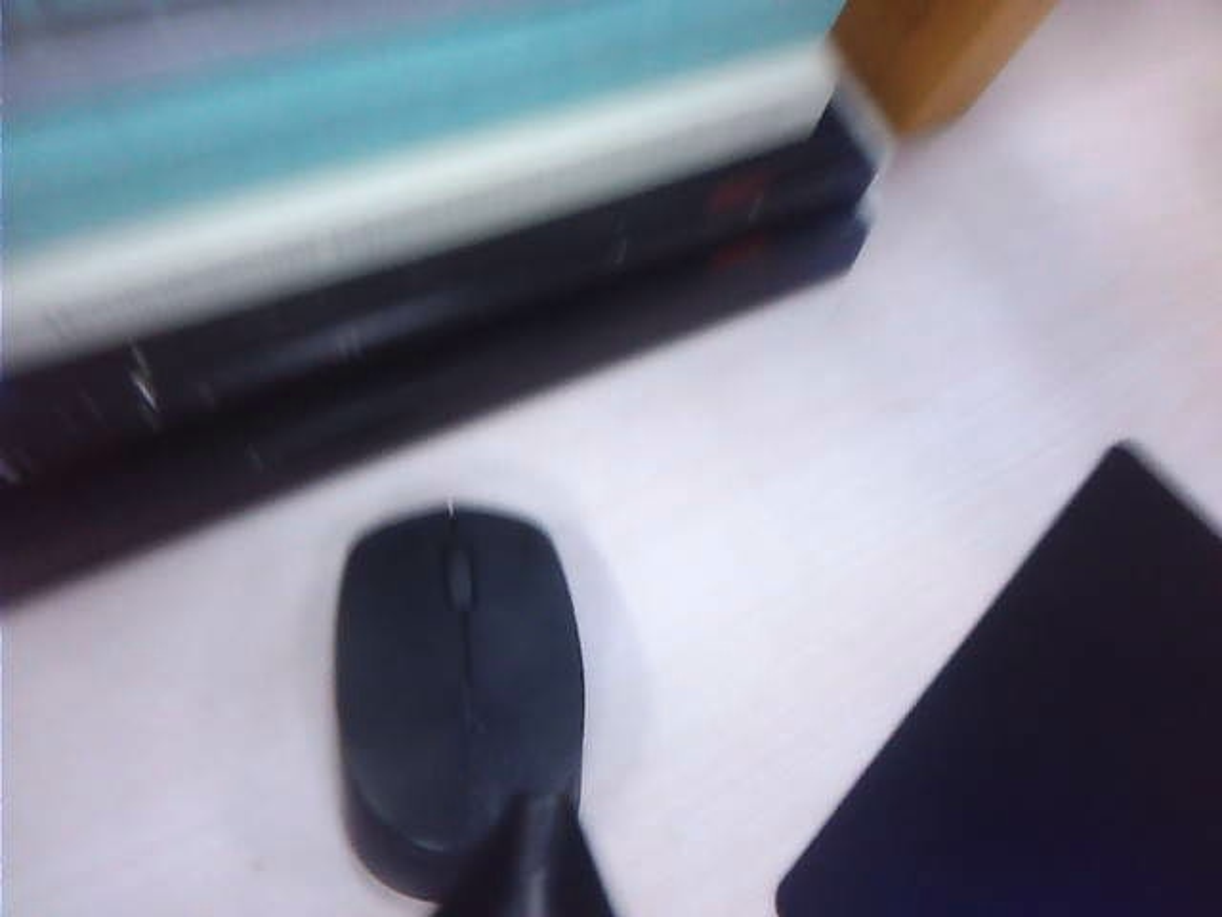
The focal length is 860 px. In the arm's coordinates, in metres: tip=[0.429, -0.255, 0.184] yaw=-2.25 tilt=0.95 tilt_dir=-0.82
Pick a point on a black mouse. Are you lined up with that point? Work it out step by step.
Black mouse: at (461, 696)
Spot straight below the gripper: (474, 835)
Gap right in the picture ≈ -0.008 m
Gap up in the picture ≈ 0.029 m
Picture right, in the arm's axes = (cos(yaw), sin(yaw)) = (cos(-2.25), sin(-2.25)) = (-0.628, -0.778)
Picture up, in the arm's axes = (-sin(yaw), cos(yaw)) = (0.778, -0.628)
Move = gap right × picture right + gap up × picture up = -0.008 × (-0.628, -0.778) + 0.029 × (0.778, -0.628) = (0.028, -0.012) m
Goal = tip + move = (0.429, -0.255) + (0.028, -0.012) = (0.457, -0.267) m
Length of the move = √(0.028² + (-0.012)²) = 0.030 m
Lined up (within 0.02 m)? 0.030 ≥ 0.02, so no
